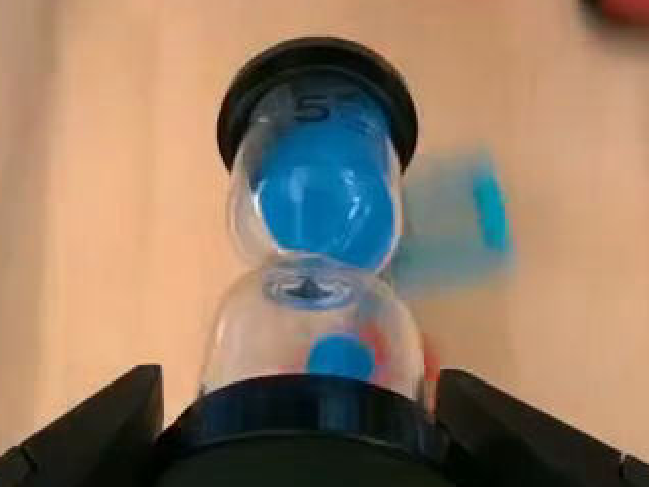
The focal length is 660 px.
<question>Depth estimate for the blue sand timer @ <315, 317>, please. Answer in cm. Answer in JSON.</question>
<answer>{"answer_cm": 9.5}</answer>
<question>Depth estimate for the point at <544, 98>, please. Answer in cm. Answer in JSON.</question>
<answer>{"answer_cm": 26.1}</answer>
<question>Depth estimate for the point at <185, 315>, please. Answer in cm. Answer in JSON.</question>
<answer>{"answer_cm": 25.9}</answer>
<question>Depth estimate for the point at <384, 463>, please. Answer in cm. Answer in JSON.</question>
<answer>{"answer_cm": 7.8}</answer>
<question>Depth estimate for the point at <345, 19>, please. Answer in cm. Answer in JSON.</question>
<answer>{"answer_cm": 27.4}</answer>
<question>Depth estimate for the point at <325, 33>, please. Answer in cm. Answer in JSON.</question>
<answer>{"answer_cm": 27.3}</answer>
